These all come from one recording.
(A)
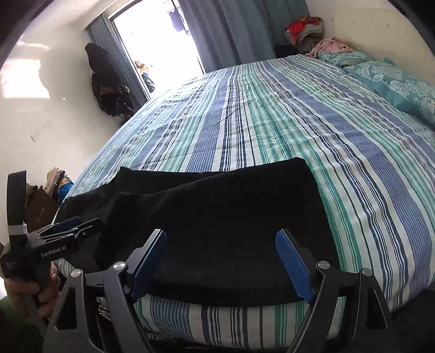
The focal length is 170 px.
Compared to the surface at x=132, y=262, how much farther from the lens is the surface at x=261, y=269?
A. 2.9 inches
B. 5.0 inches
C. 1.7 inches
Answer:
A.
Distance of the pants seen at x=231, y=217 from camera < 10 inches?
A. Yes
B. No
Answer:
A.
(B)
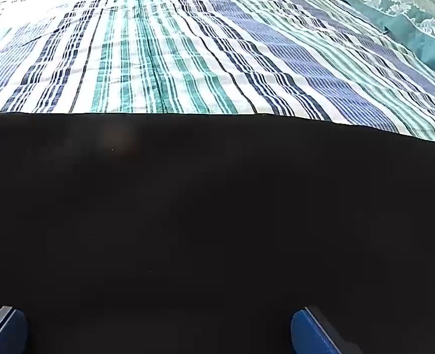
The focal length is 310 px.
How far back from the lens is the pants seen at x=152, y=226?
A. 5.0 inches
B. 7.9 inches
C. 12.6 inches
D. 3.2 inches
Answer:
A.
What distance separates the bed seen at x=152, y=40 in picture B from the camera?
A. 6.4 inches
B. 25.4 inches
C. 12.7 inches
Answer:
C.
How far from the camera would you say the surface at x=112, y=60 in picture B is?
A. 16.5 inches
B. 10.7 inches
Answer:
B.
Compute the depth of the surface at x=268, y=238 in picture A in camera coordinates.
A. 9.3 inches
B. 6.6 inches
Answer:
B.
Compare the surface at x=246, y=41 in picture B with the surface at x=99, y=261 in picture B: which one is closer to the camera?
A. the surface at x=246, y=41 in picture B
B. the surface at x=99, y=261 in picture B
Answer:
B.
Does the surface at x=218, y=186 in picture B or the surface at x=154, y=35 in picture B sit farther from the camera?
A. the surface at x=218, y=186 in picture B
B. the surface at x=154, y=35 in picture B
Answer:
B.
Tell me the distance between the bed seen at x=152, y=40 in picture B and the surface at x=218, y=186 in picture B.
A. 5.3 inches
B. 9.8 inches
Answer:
B.
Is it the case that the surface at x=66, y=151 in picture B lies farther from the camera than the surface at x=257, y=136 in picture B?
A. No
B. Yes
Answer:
A.
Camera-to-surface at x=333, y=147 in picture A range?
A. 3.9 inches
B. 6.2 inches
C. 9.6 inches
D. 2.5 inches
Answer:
C.
